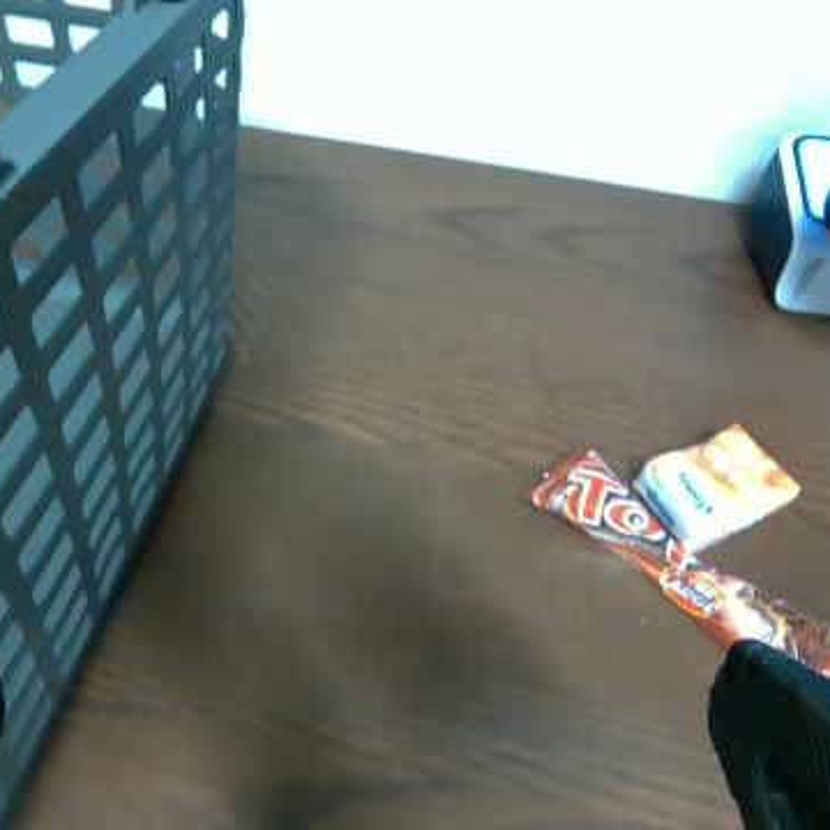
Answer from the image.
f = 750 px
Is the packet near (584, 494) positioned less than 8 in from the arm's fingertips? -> no
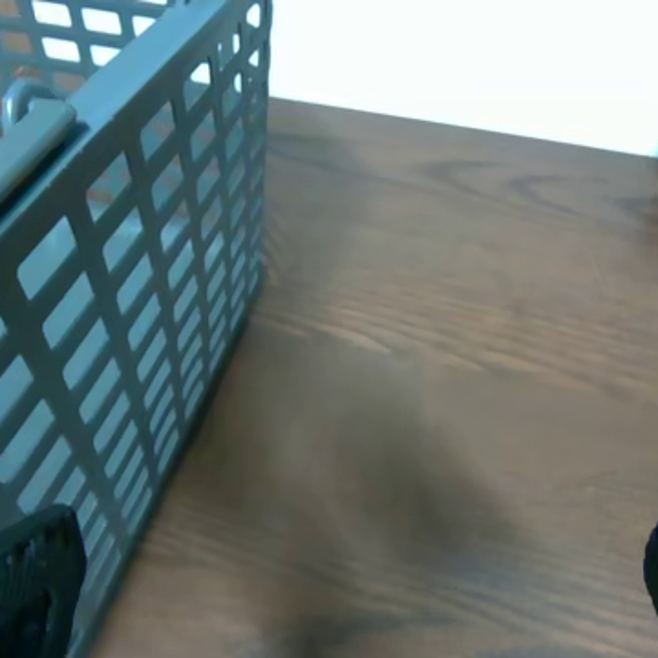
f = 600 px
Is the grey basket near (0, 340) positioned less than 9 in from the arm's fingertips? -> yes
